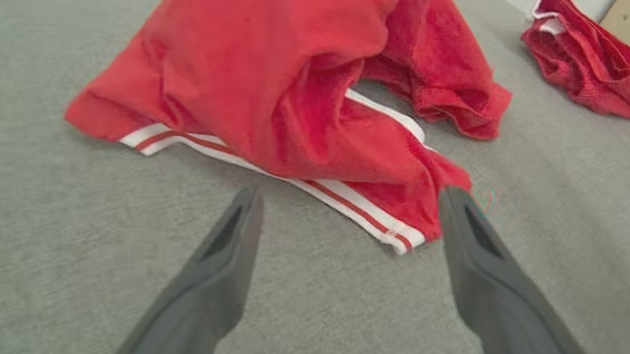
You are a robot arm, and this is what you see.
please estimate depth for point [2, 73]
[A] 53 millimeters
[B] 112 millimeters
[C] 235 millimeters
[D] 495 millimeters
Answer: [C] 235 millimeters
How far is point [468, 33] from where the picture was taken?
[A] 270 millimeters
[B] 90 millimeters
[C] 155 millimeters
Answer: [A] 270 millimeters
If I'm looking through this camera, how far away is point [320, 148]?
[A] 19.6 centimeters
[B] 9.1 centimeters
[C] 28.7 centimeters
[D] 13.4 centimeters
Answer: [A] 19.6 centimeters
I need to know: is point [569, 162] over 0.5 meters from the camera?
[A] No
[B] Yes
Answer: [A] No
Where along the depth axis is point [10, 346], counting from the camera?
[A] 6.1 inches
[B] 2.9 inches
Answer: [A] 6.1 inches
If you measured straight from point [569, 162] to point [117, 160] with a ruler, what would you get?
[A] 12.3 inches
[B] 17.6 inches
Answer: [A] 12.3 inches
